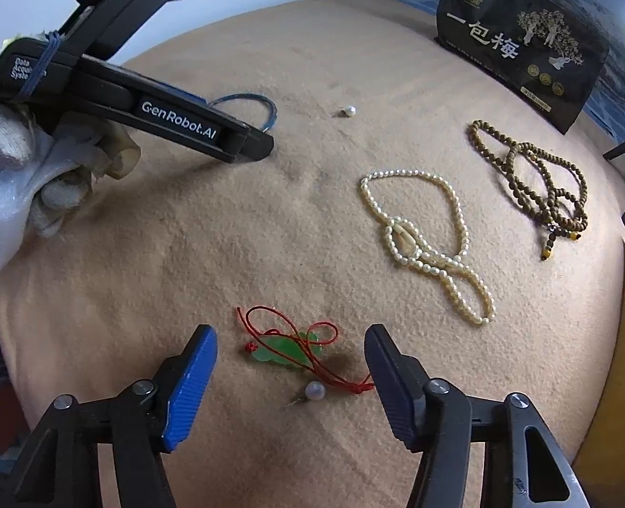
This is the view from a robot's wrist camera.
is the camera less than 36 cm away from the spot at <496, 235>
yes

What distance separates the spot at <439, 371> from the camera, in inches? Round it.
5

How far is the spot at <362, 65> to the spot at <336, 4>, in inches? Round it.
11

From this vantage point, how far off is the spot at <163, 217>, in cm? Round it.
16

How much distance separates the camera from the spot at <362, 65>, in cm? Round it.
25

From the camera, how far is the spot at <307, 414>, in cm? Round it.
12

